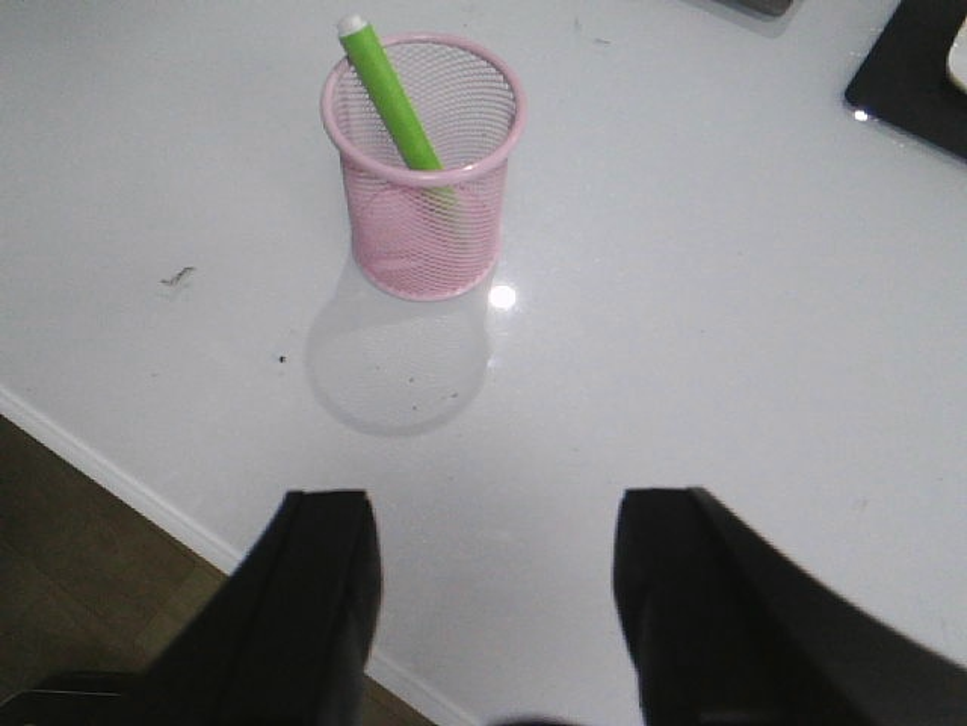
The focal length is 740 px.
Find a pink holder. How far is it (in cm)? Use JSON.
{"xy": [425, 226], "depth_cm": 33.7}
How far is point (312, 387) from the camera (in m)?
0.36
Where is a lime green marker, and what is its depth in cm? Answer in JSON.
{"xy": [357, 37], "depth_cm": 31.5}
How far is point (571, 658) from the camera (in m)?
0.31
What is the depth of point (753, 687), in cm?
7.8
